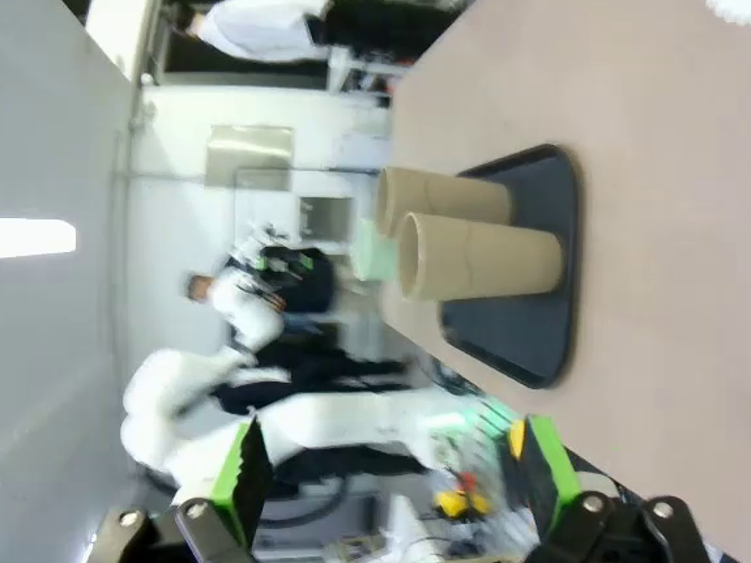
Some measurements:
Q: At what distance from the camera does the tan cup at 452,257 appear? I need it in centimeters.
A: About 41.6cm
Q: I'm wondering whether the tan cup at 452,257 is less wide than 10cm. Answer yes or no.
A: Yes
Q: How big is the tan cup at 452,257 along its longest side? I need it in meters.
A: About 0.169m
